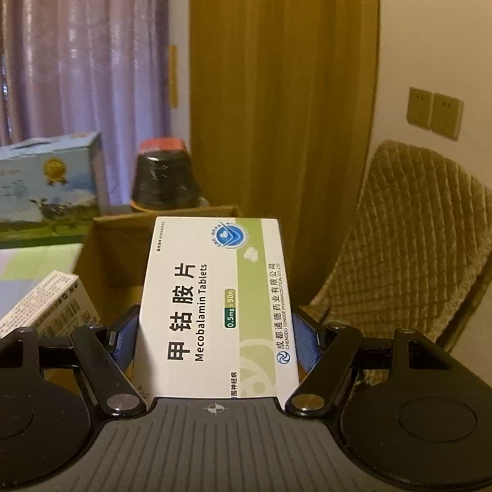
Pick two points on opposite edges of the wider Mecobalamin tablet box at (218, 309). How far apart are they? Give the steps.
True size ≈ 6.2 cm
Edge pixels: (141, 306), (290, 312)
Size in the image = √((290 - 141)² + (312 - 306)²) = 149 px
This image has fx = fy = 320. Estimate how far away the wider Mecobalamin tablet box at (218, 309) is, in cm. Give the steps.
Distance from the camera = focal length × true size / size in the image = 320 × 6.2 / 149 = 13.3 cm
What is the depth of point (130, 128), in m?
1.402
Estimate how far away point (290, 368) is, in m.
0.109
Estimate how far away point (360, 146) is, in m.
0.798
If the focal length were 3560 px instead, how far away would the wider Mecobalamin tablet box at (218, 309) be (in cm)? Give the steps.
Distance from the camera = focal length × true size / size in the image = 3560 × 6.2 / 149 = 148.1 cm
